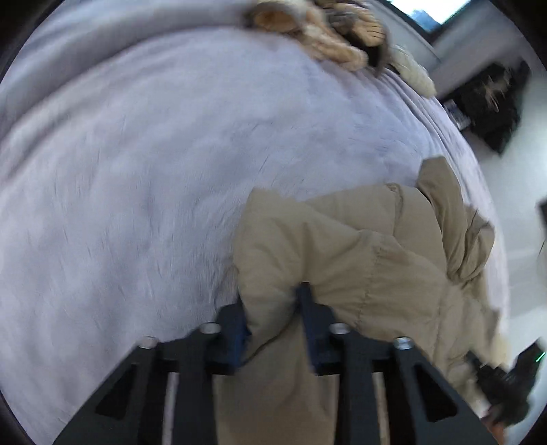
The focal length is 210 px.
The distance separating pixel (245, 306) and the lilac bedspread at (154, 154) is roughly 5 inches.
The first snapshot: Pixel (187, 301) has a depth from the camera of 5 inches.
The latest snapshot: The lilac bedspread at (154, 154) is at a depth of 6 inches.
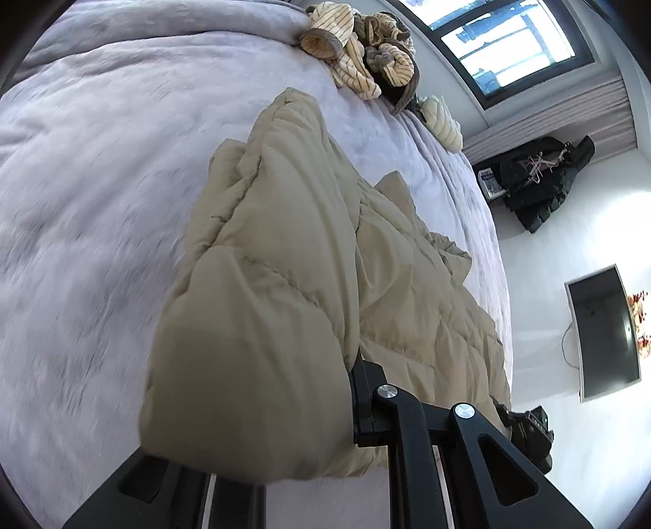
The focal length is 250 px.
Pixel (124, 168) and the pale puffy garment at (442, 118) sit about 43 inches from each other.
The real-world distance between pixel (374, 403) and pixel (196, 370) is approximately 2 inches.
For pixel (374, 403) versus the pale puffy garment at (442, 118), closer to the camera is pixel (374, 403).
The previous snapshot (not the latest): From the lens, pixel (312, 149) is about 8 inches away.
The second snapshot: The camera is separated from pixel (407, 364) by 7 inches.
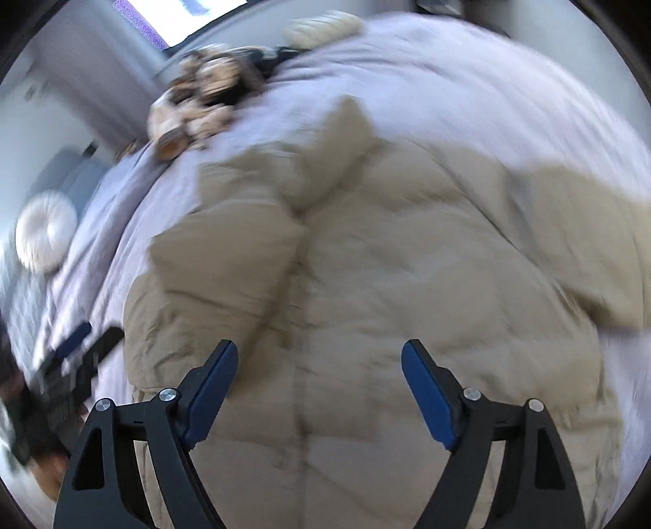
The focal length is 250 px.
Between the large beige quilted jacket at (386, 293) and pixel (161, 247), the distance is 8 inches.
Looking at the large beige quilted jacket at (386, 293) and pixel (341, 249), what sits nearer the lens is the large beige quilted jacket at (386, 293).
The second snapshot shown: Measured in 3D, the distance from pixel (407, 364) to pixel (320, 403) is 5 inches.
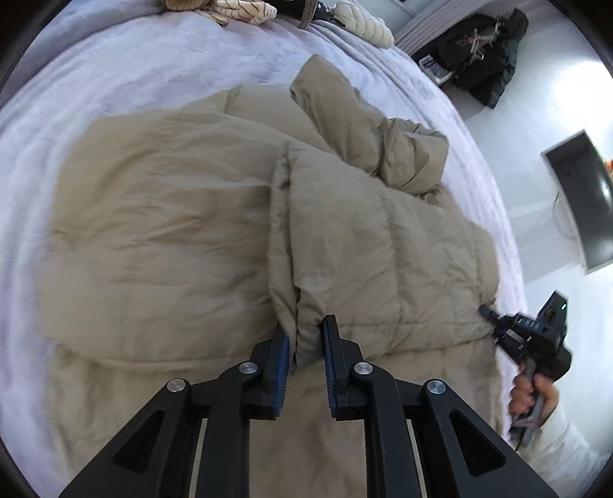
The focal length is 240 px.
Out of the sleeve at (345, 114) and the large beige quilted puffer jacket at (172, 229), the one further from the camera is the sleeve.
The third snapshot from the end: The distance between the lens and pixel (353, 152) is 15 inches.
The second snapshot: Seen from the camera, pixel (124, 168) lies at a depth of 6 inches.
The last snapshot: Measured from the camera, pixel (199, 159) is 5 inches away.
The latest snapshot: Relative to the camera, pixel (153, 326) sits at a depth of 4 inches.
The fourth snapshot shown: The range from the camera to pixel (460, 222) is 10 inches.
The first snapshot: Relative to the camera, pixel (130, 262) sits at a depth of 5 inches.
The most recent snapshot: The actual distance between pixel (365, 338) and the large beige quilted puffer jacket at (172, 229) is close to 5 inches.
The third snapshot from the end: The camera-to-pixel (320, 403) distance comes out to 3 inches.
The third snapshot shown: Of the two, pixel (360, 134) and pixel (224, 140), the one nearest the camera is pixel (360, 134).
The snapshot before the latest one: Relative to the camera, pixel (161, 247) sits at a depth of 7 inches.
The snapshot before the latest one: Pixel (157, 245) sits 7 inches from the camera.
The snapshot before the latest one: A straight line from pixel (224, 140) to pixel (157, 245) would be 16 inches long.
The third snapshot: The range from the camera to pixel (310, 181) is 9 inches.
